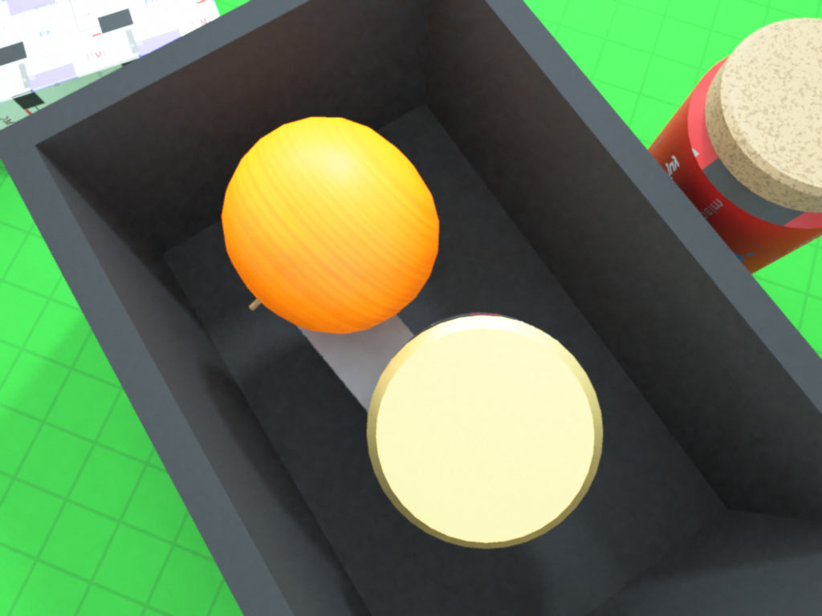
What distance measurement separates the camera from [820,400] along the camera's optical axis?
0.646 feet

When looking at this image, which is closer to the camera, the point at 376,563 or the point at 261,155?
the point at 261,155

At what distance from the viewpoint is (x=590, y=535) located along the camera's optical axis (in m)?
0.296

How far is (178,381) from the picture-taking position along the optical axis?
0.698ft

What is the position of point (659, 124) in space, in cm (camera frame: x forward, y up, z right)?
(35.8, 11.0, 14.8)

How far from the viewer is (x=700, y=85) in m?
0.224

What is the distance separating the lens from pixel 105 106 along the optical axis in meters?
0.223

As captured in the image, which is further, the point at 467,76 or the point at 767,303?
the point at 467,76

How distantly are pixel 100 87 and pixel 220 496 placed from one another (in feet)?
0.516

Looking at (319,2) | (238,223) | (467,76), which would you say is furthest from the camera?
(467,76)

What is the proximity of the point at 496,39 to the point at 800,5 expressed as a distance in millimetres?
264

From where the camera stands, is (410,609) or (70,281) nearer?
(70,281)

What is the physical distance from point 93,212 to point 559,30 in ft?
0.954

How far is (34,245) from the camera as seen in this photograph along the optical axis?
33.6 centimetres

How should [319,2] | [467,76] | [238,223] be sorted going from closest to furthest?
[238,223] < [319,2] < [467,76]

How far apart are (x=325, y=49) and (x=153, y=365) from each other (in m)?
0.157

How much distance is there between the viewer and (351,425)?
30.9cm

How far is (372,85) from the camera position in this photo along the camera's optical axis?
310mm

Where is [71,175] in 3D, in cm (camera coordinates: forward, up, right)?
(24.2, 5.4, -13.7)

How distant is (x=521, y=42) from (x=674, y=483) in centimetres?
22.3

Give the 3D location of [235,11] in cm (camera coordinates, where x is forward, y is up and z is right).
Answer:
(23.4, 11.6, -6.9)

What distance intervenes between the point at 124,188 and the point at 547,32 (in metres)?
0.192

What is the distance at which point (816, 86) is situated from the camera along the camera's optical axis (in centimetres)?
20.2
